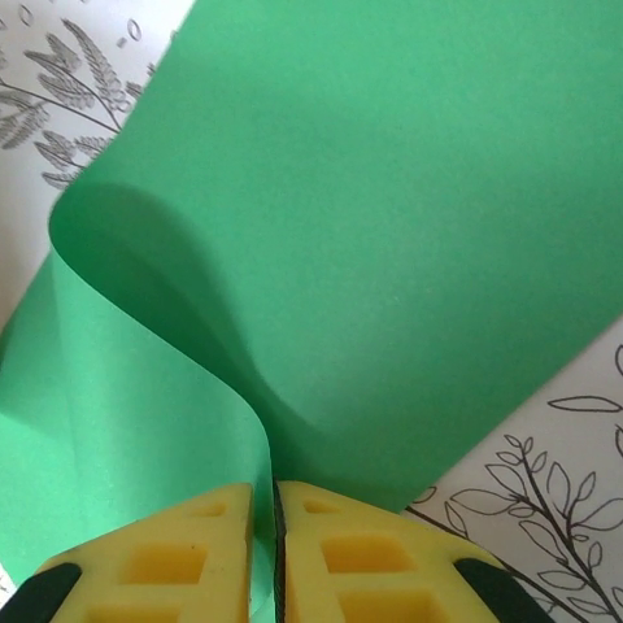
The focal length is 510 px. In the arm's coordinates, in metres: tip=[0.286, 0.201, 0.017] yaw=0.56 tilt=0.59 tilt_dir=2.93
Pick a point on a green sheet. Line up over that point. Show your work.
Green sheet: pixel (360, 217)
Where the gripper would land: (281, 489)
Error right in the picture ≈ 0.017 m
Error up in the picture ≈ 0.052 m
Picture right, in the arm's axes = (cos(yaw), sin(yaw)) = (cos(0.56), sin(0.56)) = (0.847, 0.531)
Picture up, in the arm's axes = (-sin(yaw), cos(yaw)) = (-0.531, 0.847)
Move = error right × picture right + error up × picture up = 0.017 × (0.847, 0.531) + 0.052 × (-0.531, 0.847) = (-0.013, 0.053) m
Goal = tip + move = (0.286, 0.201) + (-0.013, 0.053) = (0.273, 0.254) m
Distance to move = √((-0.013)² + 0.053²) = 0.055 m
Lined up already (within 0.02 m)? 0.055 ≥ 0.02, so no
